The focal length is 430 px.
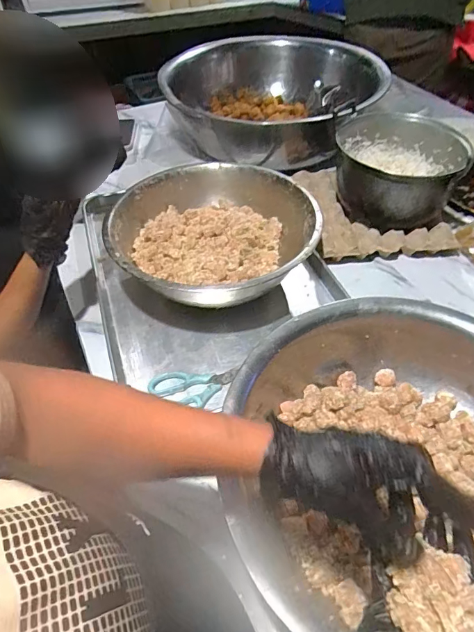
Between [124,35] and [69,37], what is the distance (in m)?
0.304

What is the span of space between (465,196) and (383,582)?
33.47 inches

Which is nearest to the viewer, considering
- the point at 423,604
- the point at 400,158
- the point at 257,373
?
the point at 423,604

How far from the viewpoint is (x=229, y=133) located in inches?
36.77

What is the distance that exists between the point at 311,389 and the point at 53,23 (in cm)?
250.7

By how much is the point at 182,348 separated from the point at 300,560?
34.5 centimetres

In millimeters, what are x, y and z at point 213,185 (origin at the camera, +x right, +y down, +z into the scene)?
(-46, -259, 840)

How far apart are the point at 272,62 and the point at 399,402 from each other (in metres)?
1.107

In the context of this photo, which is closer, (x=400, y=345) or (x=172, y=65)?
(x=400, y=345)

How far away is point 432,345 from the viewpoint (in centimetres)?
58.9

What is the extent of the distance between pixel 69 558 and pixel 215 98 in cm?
128.4

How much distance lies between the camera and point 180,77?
1100 mm

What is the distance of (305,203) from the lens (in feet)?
2.469

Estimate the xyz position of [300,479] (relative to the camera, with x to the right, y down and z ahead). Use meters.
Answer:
(0.044, 0.114, 0.301)

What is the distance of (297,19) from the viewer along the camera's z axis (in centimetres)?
226.1

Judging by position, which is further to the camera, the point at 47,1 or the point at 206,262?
the point at 47,1

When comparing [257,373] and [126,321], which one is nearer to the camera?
[257,373]

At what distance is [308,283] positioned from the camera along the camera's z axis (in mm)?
766

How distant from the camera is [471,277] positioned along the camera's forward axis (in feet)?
2.565

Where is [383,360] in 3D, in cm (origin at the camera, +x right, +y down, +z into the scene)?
(21.4, 6.5, 61.8)

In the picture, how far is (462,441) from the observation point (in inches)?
21.52

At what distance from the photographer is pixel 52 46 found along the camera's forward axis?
7.467 ft

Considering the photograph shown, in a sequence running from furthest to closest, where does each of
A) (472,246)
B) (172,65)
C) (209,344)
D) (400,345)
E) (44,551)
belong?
1. (172,65)
2. (472,246)
3. (209,344)
4. (400,345)
5. (44,551)
